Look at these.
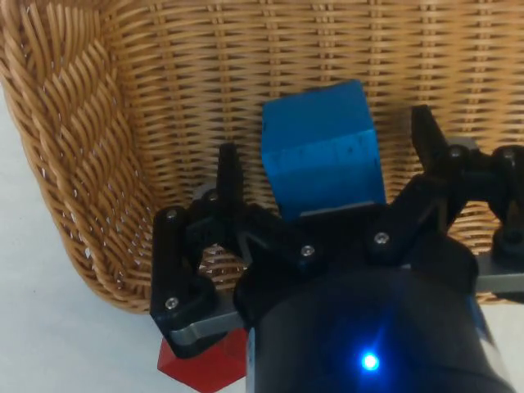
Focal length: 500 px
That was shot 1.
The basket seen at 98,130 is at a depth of twenty-four centimetres.
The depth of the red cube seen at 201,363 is thirty-four centimetres.
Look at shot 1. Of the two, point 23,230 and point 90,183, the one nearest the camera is point 90,183.
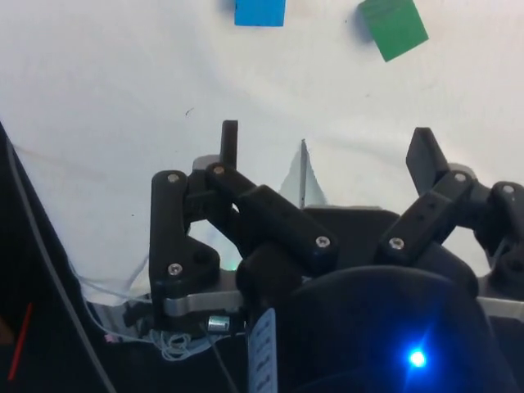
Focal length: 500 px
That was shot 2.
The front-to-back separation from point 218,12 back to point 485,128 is fourteen centimetres.
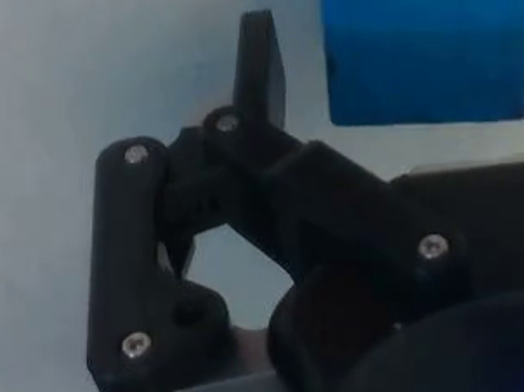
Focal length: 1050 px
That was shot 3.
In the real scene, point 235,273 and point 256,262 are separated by one centimetre, point to point.
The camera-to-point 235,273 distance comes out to thirty-eight centimetres.
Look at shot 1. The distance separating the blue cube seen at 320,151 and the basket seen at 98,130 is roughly eleven centimetres.
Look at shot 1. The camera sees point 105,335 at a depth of forty centimetres.
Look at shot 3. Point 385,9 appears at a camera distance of twenty-four centimetres.
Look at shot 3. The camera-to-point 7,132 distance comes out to thirty-four centimetres.
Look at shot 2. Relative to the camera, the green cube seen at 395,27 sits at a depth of fifty-one centimetres.
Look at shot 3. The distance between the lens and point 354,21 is twenty-four centimetres.
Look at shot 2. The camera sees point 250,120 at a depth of sixty-four centimetres.
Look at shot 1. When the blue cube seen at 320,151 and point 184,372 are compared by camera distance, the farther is point 184,372.
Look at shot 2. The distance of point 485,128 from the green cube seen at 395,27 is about twenty-four centimetres.
